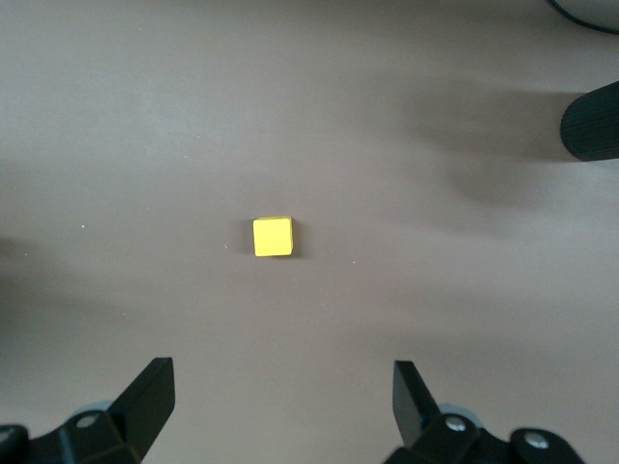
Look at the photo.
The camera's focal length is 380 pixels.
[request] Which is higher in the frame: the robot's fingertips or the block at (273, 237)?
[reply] In the frame, the block at (273, 237) appears higher than the robot's fingertips.
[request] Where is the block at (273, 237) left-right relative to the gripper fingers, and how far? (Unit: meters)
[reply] Measured left/right from the fingertips, the block at (273, 237) sits 0.038m left.
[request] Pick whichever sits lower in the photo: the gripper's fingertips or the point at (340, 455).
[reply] In the photo, the point at (340, 455) appears lower than the gripper's fingertips.
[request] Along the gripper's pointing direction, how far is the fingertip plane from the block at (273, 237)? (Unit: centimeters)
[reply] Measured along the approach axis, the fingertips are short of the block at (273, 237) by 34.6cm.
